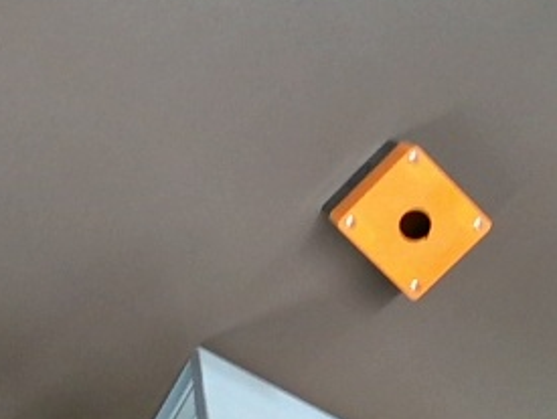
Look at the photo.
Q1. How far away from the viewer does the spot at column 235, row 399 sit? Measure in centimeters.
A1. 51.2 centimeters

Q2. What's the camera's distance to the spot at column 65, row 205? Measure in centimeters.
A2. 55.9 centimeters

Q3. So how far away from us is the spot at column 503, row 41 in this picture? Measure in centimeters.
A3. 57.4 centimeters

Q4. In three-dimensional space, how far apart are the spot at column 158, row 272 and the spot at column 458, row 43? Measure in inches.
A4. 10.6 inches

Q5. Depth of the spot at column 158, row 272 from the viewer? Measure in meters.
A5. 0.576 meters

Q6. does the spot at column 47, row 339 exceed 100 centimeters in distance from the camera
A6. no

